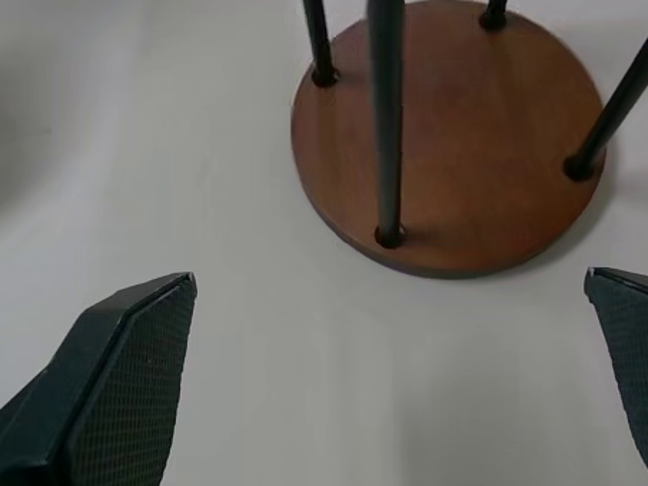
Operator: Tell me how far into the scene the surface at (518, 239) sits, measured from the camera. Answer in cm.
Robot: I'd estimate 18.6 centimeters.
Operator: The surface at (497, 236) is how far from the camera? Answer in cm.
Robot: Around 18.7 centimeters.
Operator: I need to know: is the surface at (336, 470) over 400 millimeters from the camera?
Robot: no
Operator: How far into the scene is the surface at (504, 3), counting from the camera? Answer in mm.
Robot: Roughly 208 millimeters.
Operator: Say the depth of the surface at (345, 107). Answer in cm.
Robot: The depth is 21.0 centimeters.
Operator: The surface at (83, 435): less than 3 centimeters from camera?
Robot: no
